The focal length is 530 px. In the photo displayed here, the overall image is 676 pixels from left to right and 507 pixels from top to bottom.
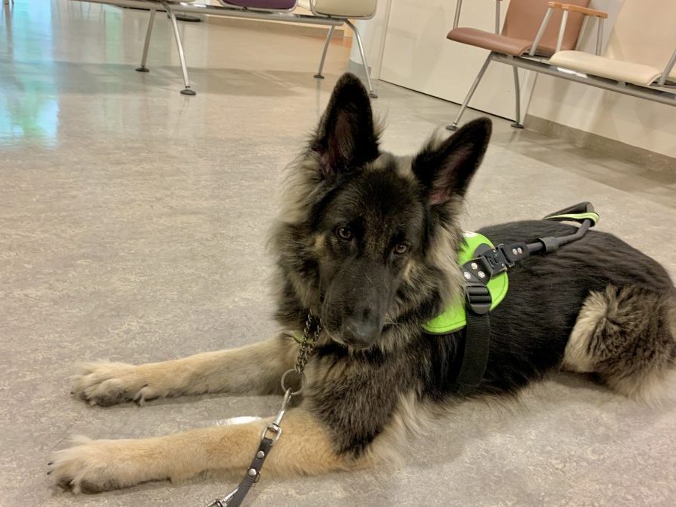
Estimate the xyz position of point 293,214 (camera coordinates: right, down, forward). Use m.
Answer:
(-0.14, -0.12, 1.67)

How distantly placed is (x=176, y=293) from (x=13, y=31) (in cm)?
707

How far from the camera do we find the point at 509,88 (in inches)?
261

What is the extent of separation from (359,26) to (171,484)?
852 cm

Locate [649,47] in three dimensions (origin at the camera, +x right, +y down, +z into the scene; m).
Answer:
(3.14, -2.07, 5.22)

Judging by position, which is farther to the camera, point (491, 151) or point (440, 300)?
point (491, 151)

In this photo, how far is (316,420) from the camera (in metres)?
1.56

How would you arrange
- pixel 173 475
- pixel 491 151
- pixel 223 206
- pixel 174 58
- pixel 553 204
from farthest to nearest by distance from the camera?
pixel 174 58 > pixel 491 151 > pixel 553 204 > pixel 223 206 > pixel 173 475

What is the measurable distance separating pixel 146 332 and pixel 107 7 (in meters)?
11.9

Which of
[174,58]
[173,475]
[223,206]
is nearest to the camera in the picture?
[173,475]

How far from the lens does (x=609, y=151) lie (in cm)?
585

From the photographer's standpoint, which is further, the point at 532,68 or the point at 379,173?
the point at 532,68

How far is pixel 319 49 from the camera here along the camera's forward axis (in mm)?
10691

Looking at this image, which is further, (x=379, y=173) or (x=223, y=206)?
(x=223, y=206)

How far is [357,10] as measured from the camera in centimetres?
660

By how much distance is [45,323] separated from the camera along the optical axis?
1.96 m

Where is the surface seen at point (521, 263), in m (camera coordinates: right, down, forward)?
(0.68, 0.04, 1.91)

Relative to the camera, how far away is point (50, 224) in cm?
263

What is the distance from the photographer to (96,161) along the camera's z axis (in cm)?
346

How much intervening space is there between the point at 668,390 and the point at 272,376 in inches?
60.6

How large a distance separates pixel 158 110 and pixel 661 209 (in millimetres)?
4415

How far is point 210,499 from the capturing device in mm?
1421

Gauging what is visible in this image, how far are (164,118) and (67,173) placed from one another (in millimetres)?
1556
